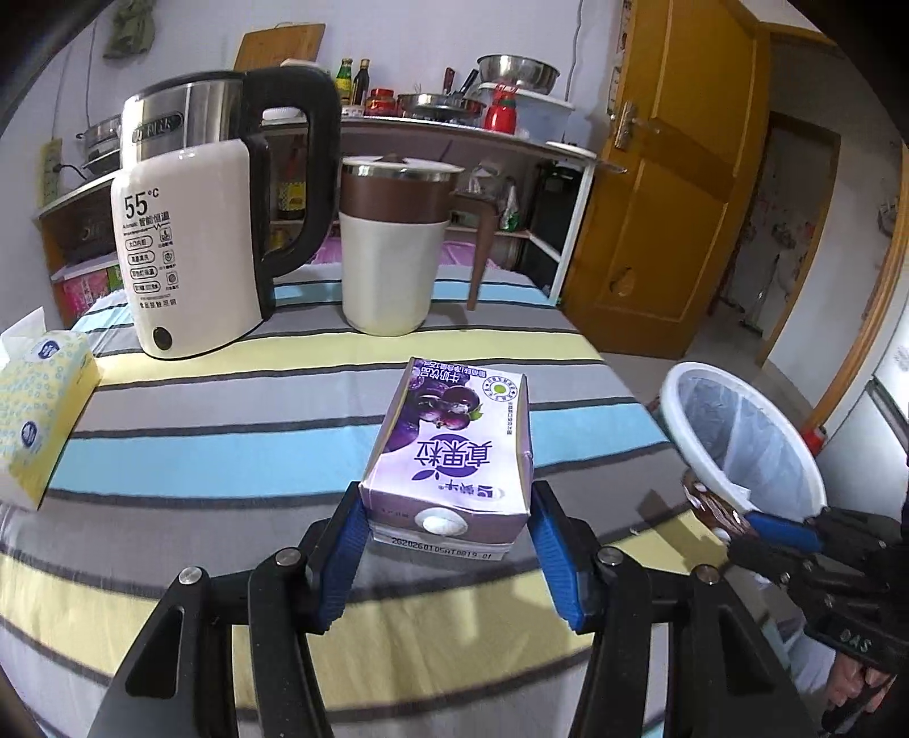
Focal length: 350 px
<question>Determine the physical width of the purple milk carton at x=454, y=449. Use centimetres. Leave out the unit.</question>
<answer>5.2</answer>
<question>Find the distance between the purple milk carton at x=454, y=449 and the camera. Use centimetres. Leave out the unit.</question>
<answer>11.3</answer>
